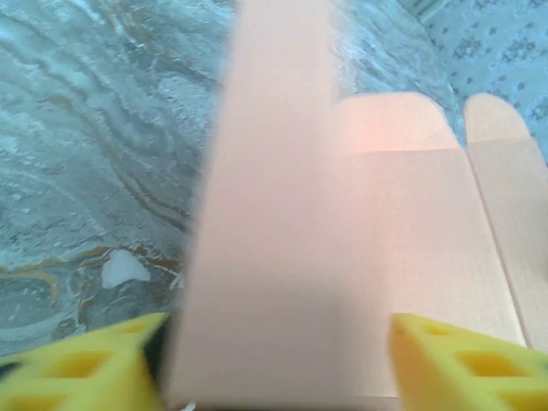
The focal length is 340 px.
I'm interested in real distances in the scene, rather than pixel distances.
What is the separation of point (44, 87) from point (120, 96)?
3.6 cm

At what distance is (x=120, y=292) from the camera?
0.155 metres

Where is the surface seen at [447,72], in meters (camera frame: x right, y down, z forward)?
(0.327, -0.258, 0.643)

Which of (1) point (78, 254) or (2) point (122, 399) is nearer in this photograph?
(2) point (122, 399)

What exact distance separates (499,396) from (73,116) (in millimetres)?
198

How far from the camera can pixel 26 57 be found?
166 millimetres

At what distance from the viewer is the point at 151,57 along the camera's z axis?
0.213 metres

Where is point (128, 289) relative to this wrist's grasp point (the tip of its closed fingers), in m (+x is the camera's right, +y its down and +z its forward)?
(-0.072, 0.004, 0.064)

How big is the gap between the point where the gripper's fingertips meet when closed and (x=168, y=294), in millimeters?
94

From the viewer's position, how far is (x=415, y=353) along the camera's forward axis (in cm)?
7.5

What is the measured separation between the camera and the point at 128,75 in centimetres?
19.8

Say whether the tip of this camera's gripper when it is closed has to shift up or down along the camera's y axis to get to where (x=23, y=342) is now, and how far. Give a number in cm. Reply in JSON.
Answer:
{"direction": "down", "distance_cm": 1.8}

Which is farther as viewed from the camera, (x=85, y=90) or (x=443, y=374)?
(x=85, y=90)

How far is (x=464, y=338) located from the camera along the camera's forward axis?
7.3 cm

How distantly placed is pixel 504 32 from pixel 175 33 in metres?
0.601

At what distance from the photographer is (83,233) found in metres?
0.154

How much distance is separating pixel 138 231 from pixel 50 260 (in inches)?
1.56

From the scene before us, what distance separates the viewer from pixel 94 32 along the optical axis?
19.4 centimetres

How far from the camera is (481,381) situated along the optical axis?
0.057 metres

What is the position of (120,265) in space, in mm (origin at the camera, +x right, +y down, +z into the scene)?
(-75, 28, 159)

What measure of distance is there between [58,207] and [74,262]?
0.026 metres

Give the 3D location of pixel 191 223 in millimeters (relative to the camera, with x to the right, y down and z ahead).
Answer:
(-49, 10, 189)

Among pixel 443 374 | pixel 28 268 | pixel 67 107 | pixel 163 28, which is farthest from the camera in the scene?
pixel 163 28

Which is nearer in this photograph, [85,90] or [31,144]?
[31,144]

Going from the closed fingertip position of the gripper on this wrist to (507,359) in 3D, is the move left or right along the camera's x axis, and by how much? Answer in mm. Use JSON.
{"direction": "right", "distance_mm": 45}

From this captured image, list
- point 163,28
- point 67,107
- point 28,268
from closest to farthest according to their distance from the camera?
point 28,268, point 67,107, point 163,28

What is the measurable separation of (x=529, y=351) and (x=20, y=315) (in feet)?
0.540
